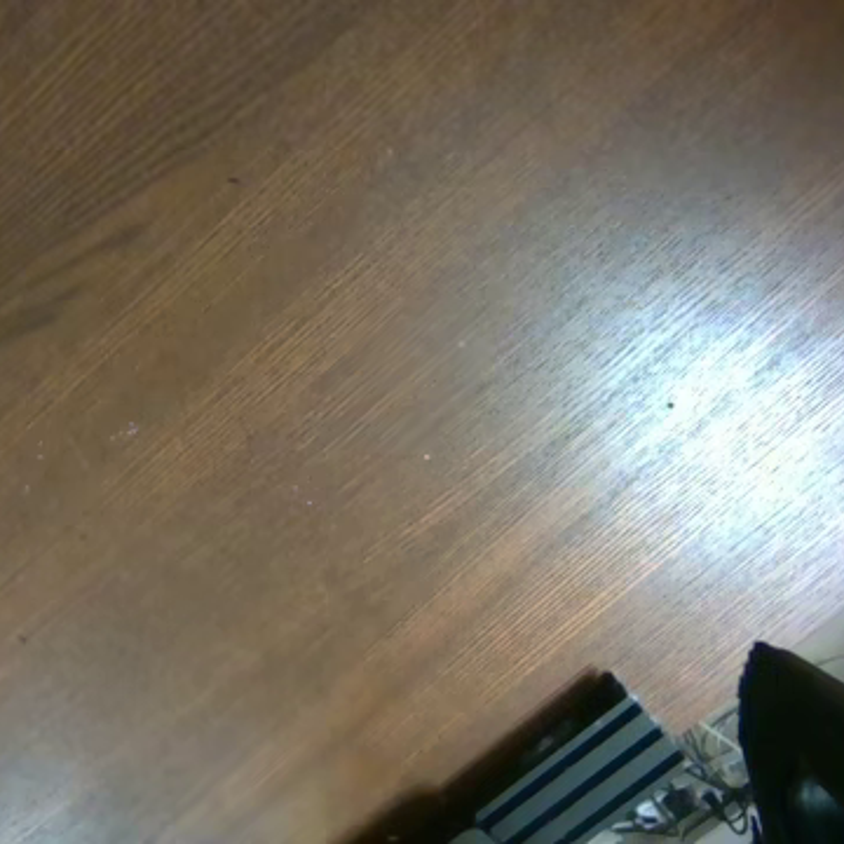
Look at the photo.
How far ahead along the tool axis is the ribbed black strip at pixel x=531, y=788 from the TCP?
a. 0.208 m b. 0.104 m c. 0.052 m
a
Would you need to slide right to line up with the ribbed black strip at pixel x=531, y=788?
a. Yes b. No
a
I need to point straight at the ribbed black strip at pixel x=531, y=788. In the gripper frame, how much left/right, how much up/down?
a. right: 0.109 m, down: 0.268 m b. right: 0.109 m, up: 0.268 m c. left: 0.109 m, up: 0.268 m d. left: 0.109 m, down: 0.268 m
a
